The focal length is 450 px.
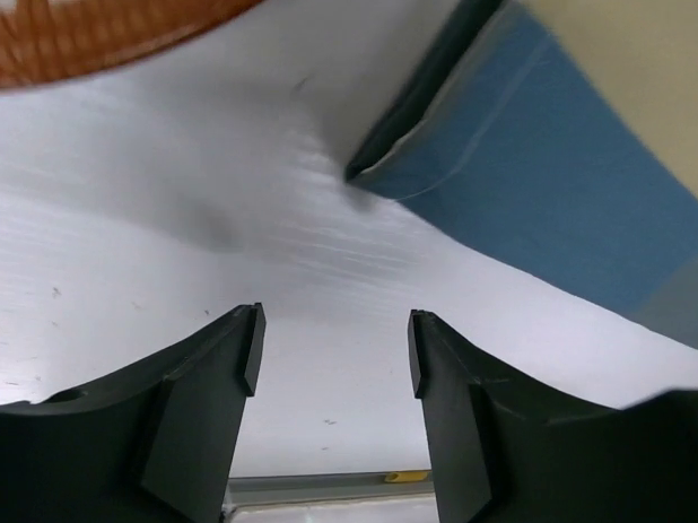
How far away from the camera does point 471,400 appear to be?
0.08 m

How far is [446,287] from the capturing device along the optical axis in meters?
0.20

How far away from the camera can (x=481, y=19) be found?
11.6cm

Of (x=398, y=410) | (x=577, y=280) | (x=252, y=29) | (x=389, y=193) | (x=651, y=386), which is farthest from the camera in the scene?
(x=651, y=386)

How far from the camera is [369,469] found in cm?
34.7

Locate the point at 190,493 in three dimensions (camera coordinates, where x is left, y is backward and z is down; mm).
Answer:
(33, -92, 49)

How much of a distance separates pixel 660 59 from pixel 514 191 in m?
0.06

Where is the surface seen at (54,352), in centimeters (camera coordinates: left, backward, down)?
(11.7, -17.5, 3.7)

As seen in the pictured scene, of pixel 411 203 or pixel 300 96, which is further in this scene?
pixel 411 203

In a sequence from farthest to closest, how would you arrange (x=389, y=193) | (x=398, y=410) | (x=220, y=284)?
(x=398, y=410) → (x=220, y=284) → (x=389, y=193)

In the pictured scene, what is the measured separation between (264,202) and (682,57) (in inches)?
5.40

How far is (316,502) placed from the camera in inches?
14.31

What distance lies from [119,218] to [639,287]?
0.24 m

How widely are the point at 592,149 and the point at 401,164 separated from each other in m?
0.07

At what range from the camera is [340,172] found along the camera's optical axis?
0.14 meters

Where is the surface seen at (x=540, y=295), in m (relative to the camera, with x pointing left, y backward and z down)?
(-0.095, -0.218, 0.017)

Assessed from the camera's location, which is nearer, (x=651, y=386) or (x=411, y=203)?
(x=411, y=203)

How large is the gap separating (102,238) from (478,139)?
12.4 cm

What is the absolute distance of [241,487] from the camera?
1.060ft

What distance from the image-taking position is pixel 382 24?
0.371ft

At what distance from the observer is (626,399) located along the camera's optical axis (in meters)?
0.36

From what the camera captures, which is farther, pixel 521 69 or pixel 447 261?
pixel 447 261

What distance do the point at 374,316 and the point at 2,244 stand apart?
139mm
